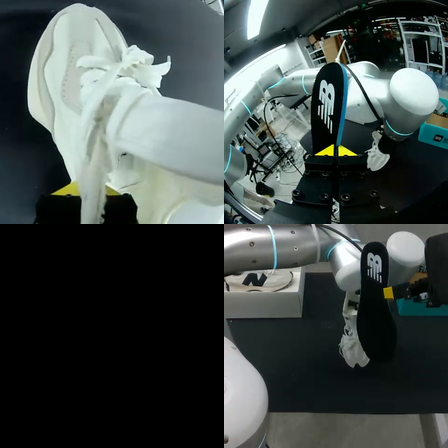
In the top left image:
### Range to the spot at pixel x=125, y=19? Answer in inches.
7.6 inches

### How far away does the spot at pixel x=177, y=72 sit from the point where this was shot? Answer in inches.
9.6 inches

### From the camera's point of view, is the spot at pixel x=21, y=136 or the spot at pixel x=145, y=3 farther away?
The spot at pixel x=145, y=3

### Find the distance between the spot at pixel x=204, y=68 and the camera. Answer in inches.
10.9 inches

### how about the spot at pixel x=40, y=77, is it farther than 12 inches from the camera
No

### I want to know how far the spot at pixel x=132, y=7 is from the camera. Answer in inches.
7.6 inches

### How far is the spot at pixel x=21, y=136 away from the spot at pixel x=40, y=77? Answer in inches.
3.2 inches

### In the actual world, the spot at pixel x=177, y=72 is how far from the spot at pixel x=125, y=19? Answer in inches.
4.8 inches

